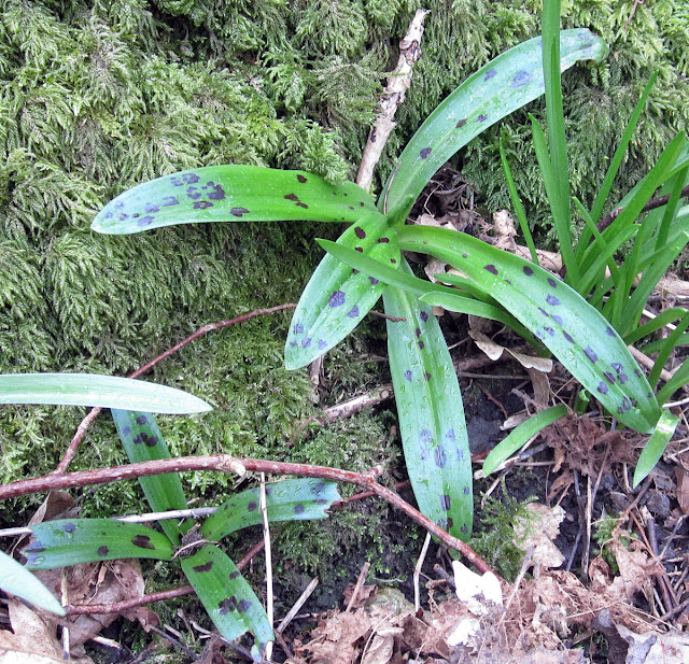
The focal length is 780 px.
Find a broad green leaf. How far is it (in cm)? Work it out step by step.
Pixel: (231, 198)
Opposite edges: (98, 213), (367, 194)
Apparent span = √((367 − 98)² + (213 − 194)²) = 270 px
Physical span ≈ 11.0 cm
Distance = focal length × physical span / apparent span = 780 × 11.0 / 270 = 31.8 cm
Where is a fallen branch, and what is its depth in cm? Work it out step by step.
Pixel: (237, 467)
Opposite edges: (0, 489), (487, 566)
Apparent span = √((487 − 0)² + (566 − 489)²) = 493 px
Physical span ≈ 17.9 cm
Distance = focal length × physical span / apparent span = 780 × 17.9 / 493 = 28.3 cm
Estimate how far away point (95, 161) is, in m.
0.32
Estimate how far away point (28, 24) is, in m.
0.32
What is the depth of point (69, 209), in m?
0.32
